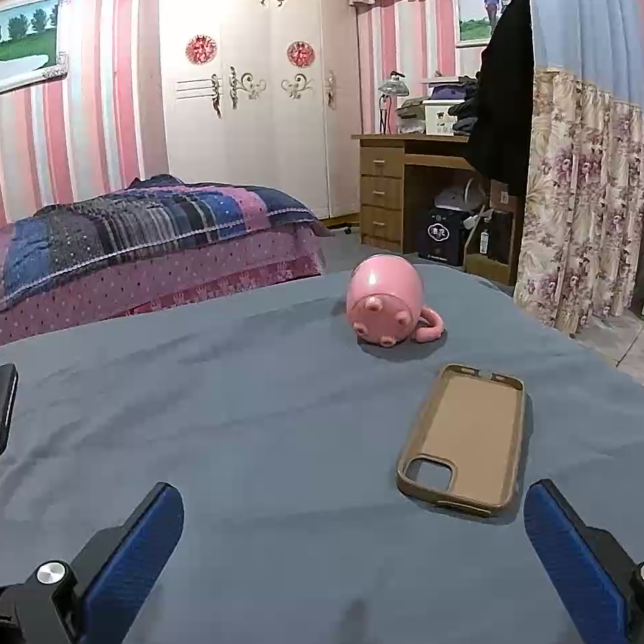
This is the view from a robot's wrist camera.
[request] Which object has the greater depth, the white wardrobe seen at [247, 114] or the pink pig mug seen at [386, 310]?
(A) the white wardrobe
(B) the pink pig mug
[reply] A
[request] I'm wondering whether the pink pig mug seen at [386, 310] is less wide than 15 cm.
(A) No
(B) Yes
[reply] B
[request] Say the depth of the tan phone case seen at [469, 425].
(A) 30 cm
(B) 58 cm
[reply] A
